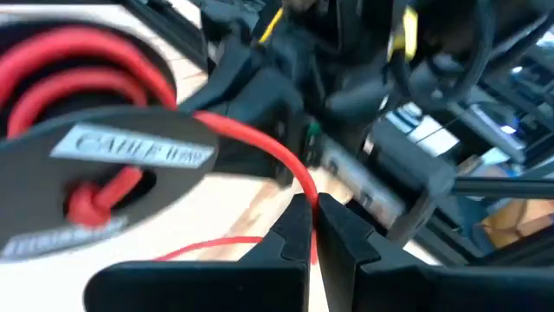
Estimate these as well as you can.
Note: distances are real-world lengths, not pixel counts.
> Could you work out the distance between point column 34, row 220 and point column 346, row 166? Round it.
11 centimeters
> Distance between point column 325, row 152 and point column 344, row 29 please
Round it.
6 centimeters
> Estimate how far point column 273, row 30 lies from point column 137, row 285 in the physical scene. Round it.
15 centimeters
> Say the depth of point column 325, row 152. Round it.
13 centimeters
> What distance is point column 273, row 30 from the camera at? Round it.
15 centimeters
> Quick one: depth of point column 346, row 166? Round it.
12 centimeters
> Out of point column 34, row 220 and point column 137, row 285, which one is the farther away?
point column 34, row 220
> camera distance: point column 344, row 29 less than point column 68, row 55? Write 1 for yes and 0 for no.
0
